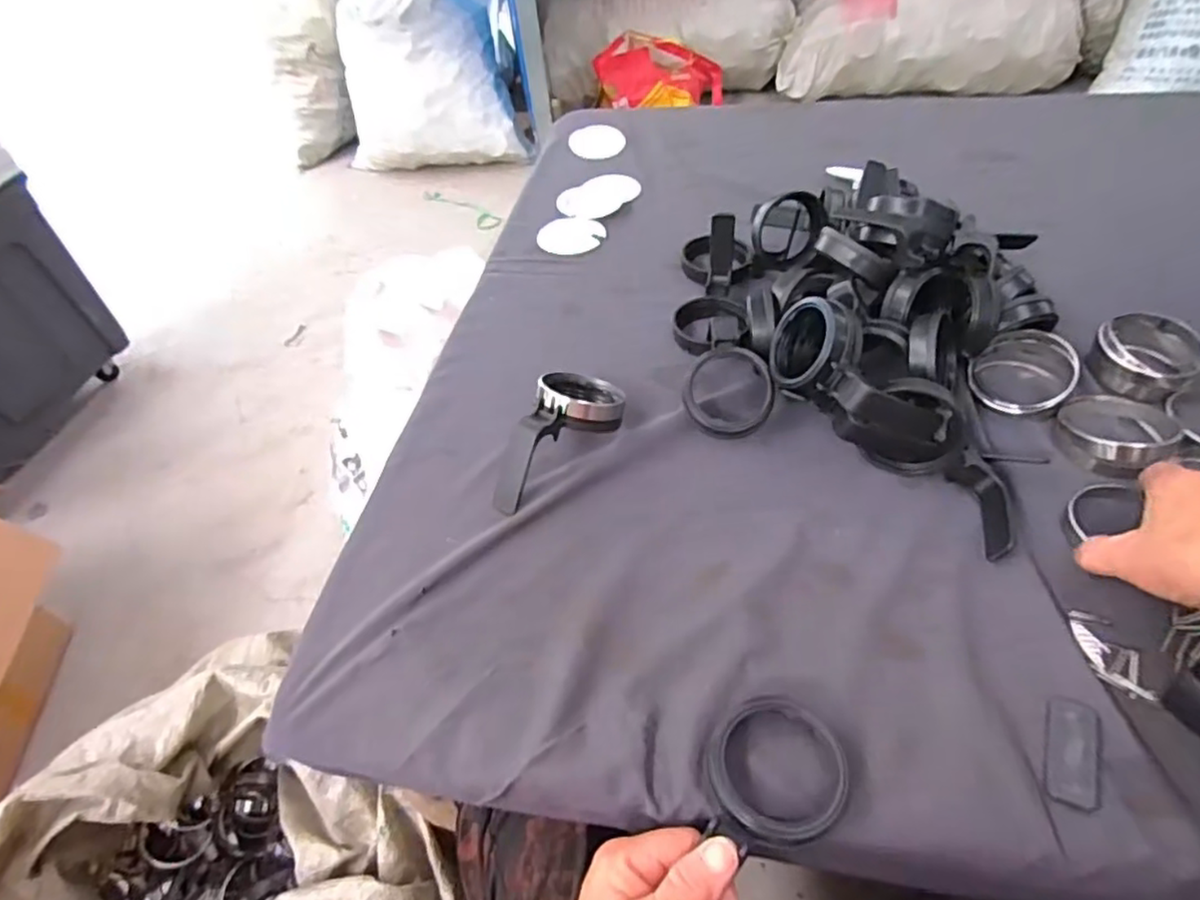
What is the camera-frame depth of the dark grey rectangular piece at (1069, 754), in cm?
33.8
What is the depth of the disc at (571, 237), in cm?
75.8
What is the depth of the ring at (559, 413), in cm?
50.1
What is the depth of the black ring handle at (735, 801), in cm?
34.0
